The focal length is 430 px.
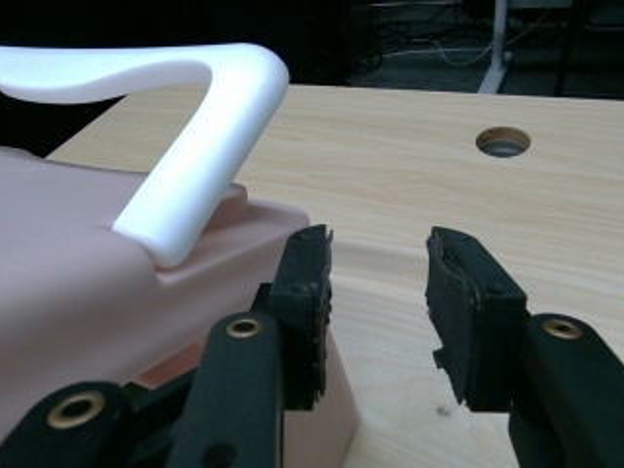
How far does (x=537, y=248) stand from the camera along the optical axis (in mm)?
301

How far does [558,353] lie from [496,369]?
1.5 cm

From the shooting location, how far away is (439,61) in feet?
5.838

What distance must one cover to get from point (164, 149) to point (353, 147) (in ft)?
0.769

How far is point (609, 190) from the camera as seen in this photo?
32.2cm

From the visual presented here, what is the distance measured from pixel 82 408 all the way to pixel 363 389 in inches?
8.85

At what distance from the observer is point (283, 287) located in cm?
7.8

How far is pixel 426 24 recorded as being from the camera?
6.728 feet

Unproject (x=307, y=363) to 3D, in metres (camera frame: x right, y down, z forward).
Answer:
(-0.001, 0.024, 0.078)

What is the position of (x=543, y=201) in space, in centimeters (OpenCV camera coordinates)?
(18.8, -2.6, 33.0)

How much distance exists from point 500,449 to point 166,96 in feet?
1.961

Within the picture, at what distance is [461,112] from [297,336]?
42.1cm

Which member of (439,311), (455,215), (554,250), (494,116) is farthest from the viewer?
(494,116)

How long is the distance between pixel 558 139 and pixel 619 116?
0.067m

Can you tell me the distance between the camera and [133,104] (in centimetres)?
63.2

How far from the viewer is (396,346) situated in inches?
10.91

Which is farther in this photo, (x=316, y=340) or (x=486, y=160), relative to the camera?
(x=486, y=160)

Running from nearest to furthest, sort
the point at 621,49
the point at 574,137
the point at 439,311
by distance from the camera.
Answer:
the point at 439,311
the point at 574,137
the point at 621,49

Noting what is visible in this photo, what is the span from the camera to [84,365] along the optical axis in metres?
0.092

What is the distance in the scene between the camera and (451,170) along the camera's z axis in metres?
0.380

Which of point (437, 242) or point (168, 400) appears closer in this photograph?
point (168, 400)

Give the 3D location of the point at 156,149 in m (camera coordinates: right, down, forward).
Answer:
(-0.186, -0.102, 0.524)

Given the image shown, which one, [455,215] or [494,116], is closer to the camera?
[455,215]
